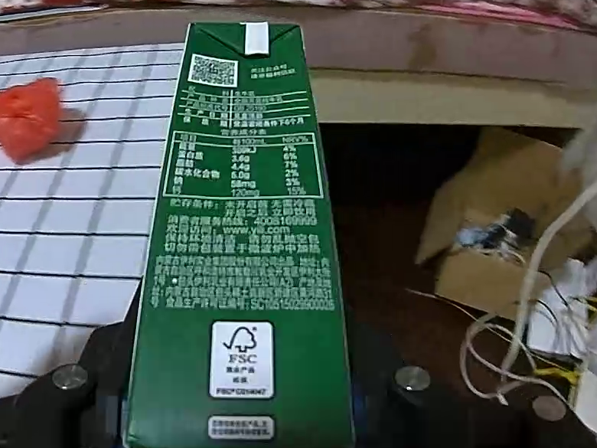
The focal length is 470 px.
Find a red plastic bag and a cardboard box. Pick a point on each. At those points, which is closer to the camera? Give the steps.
Red plastic bag: pixel (22, 115), depth ~ 38.6 cm
Cardboard box: pixel (239, 367), depth ~ 7.4 cm
Compare the depths: 7.4 < 38.6
Closer to the camera: cardboard box
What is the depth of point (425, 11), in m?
0.631
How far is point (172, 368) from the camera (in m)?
0.073
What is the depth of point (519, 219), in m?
0.842
